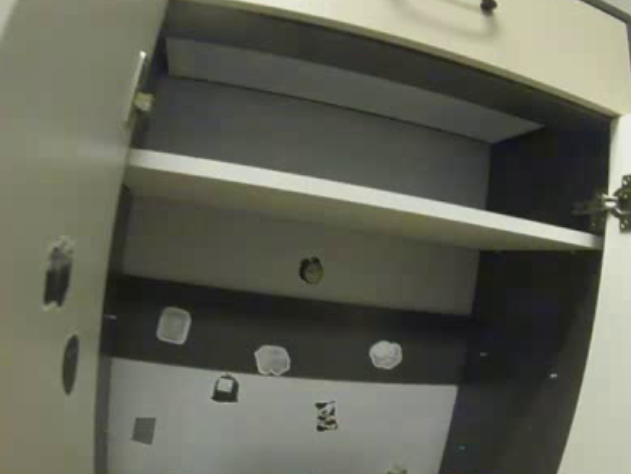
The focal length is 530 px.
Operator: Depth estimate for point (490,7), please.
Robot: 17.2 inches
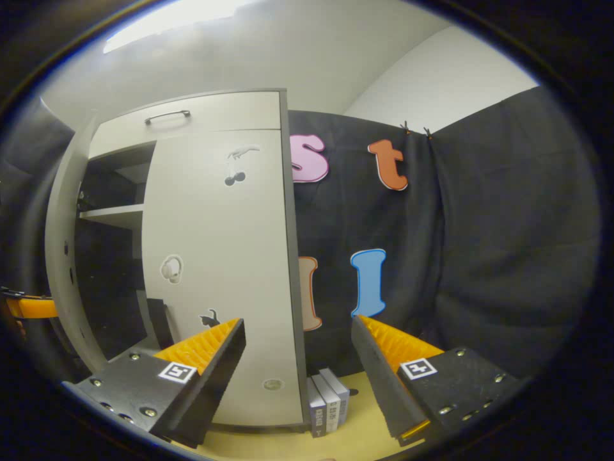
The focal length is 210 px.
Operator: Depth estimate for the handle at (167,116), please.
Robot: 11.9 inches
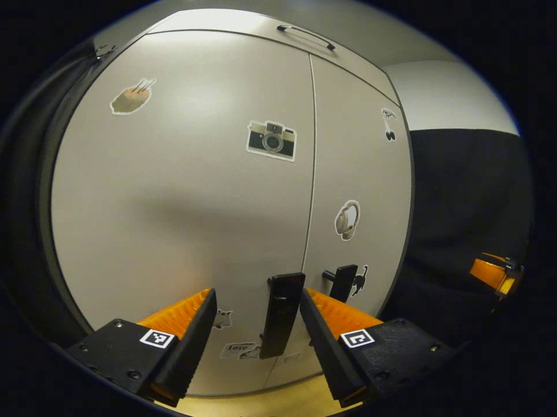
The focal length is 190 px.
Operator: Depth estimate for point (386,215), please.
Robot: 9.8 inches
